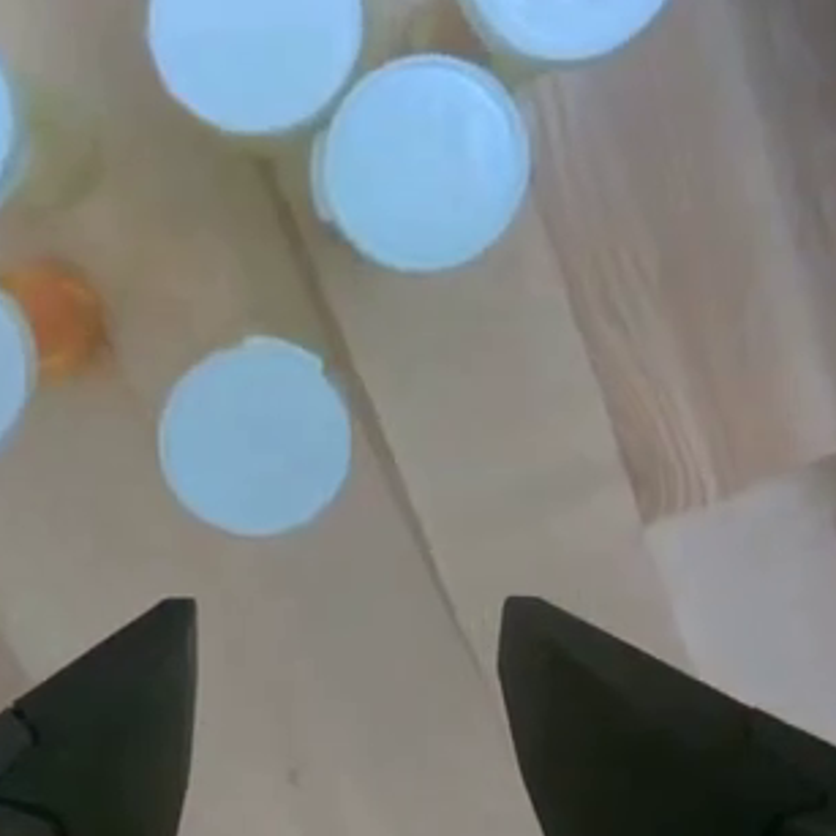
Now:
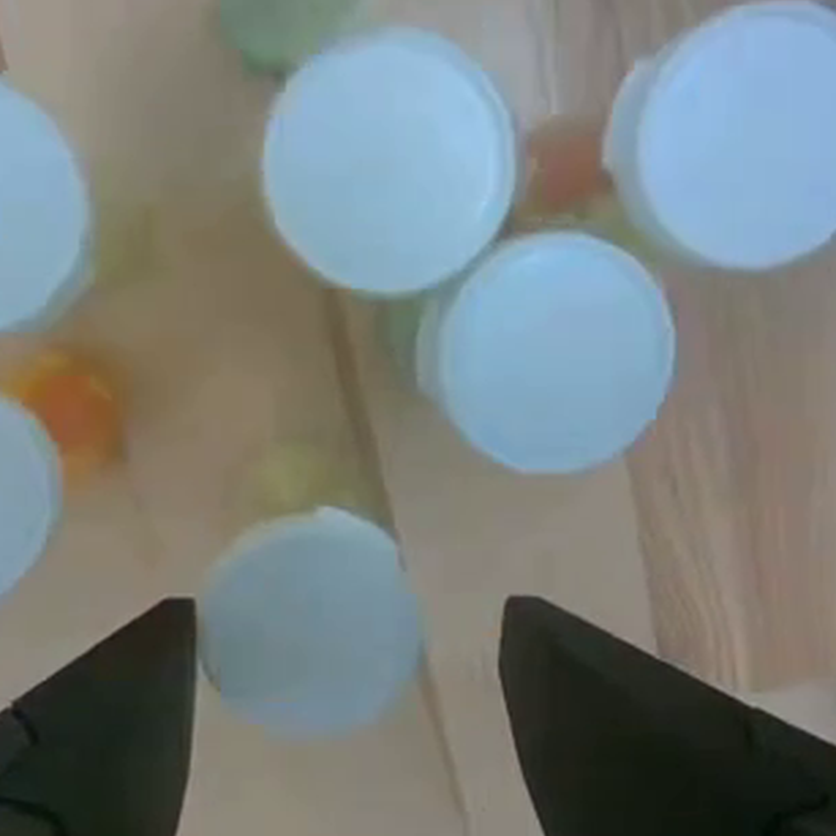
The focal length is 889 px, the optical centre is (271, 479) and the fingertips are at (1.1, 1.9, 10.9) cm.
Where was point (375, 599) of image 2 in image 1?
[308, 406]
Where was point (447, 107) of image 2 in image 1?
out of view
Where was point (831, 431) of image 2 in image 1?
[756, 236]
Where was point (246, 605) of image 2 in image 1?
[199, 426]
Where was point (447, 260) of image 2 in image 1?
[318, 94]
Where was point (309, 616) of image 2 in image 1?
[254, 427]
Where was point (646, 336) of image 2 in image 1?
[500, 132]
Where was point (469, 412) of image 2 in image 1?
[355, 224]
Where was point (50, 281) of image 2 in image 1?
out of view
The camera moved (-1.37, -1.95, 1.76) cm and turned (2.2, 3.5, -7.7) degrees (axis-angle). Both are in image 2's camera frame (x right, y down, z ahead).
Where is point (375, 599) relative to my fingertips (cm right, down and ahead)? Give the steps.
Same point in image 1: (308, 406)
Lens distortion: small
With the camera's turn undone = (308, 406) rotated by (-2.2, -3.5, 7.7) degrees = (261, 442)
Disparity in y = 442 - 599 = -157 px
Pixels from centre = 442 - 479 = -37 px
Depth = (focal length · move down - pixels from centre · move ahead) / disparity = (889 · (-1.95) - (-37) · 1.76) / (-157) = (-1733.55 - (-65.12)) / (-157) = -1668.43 / (-157) = 10.6 cm
Right of the camera = (x - centre x) · depth / focal length = (375 - 271) · 10.6 / 889 = 1.2 cm
Down from the camera = (y - centre y) · depth / focal length = (599 - 479) · 10.6 / 889 = 1.4 cm
Offset = (right, down, depth) - fingertips = (1.2, 1.4, 10.6) - (1.1, 1.9, 10.9) = (0.1, -0.5, -0.3) cm
Would closing now pinch that exact spot? yes
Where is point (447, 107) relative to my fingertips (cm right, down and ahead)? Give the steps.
Same point in image 1: out of view, so can't triangulate
Depth by eye ≈ 9.0 cm
Right of the camera = (x - centre x) · depth / focal length = (447 - 271) · 9.0 / 889 = 1.8 cm
Down from the camera = (y - centre y) · depth / focal length = (107 - 479) · 9.0 / 889 = -3.8 cm
Offset = (right, down, depth) - fingertips = (1.8, -3.8, 9.0) - (1.1, 1.9, 10.9) = (0.7, -5.7, -1.9) cm
Would closing now pinch that exact spot? no
